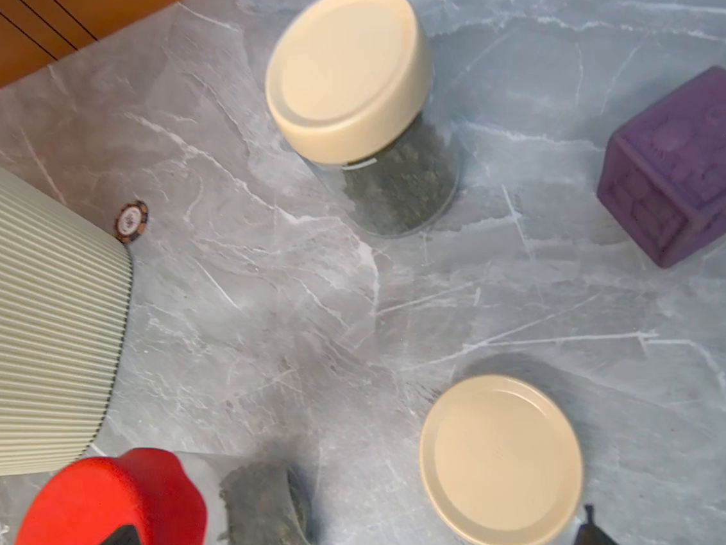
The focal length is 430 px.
<question>Looking at the picture, would you say the purple cube near (700,160) is left or right of the small chip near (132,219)?
Options: left | right</question>
<answer>right</answer>
<question>To reach the purple cube near (700,160) in this image, which way should the round beige lid near (350,69) go vertically?
Options: down | up</question>
<answer>down</answer>
<question>what move in the camera's directions, left/right, up/down and forward/back, gets the purple cube near (700,160) to where the red lid near (136,489) is?
Options: right by 234 mm / down by 122 mm / back by 36 mm | left by 234 mm / down by 122 mm / back by 36 mm | left by 234 mm / up by 122 mm / back by 36 mm | right by 234 mm / up by 122 mm / back by 36 mm</question>
<answer>left by 234 mm / down by 122 mm / back by 36 mm</answer>
<question>Compared with the round beige lid near (350,69), is the small chip closer to the camera or farther from it?
Options: closer | farther</question>
<answer>farther</answer>
<question>With the round beige lid near (350,69) as the goal, is the required motion of the small chip to the left or to the right in the image?
Options: right | left</question>
<answer>right</answer>
<question>If the gripper fingers can only open to 30 mm, is the round beige lid near (350,69) too wide to fit between them?
Options: No | Yes</question>
<answer>Yes</answer>
